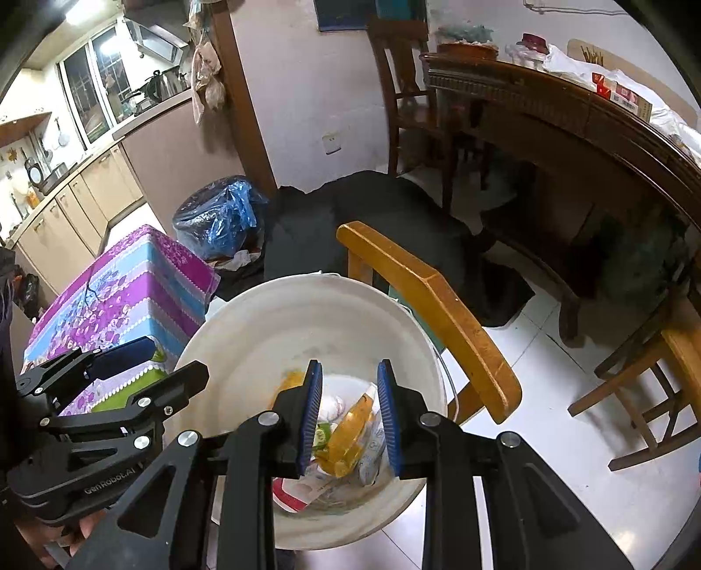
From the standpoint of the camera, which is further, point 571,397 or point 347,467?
point 571,397

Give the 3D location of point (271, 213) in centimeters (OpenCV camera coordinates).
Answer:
(-30.6, -34.0, 99.6)

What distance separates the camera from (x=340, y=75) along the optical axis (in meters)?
0.877

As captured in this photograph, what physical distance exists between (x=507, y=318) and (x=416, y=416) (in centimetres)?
87.1

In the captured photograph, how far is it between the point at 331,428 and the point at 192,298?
450 mm

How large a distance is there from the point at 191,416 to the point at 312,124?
1.168 meters

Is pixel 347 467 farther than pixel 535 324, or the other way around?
pixel 535 324

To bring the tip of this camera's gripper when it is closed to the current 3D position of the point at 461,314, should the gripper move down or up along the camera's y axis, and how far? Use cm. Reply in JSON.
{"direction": "up", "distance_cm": 2.4}

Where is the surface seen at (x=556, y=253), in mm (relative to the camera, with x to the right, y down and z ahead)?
(691, -155, 696)

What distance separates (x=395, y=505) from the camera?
5.50 inches

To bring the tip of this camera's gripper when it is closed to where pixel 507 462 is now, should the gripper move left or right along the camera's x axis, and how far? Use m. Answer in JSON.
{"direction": "right", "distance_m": 0.045}

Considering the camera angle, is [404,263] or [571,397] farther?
[571,397]

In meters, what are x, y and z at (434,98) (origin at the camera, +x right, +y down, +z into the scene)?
(0.462, -1.092, 1.110)

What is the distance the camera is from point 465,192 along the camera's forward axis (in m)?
1.251

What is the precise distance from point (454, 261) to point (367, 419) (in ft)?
2.017

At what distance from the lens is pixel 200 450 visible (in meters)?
0.062

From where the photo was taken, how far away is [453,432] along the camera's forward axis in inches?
2.84

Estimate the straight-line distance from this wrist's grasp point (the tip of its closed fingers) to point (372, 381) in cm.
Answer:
27.2

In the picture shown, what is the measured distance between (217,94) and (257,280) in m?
0.773

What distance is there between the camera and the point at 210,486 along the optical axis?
6.1 cm

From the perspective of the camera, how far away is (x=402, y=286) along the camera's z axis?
0.266m

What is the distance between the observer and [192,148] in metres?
0.955

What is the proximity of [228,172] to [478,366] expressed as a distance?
138.8 centimetres

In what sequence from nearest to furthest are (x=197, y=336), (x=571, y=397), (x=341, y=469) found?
1. (x=197, y=336)
2. (x=341, y=469)
3. (x=571, y=397)

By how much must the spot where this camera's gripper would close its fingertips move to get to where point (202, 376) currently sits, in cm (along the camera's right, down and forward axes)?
(-8.5, 0.7, 0.5)

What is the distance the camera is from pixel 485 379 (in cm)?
19.0

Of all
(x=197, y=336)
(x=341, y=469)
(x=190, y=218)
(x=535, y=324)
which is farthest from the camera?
(x=190, y=218)
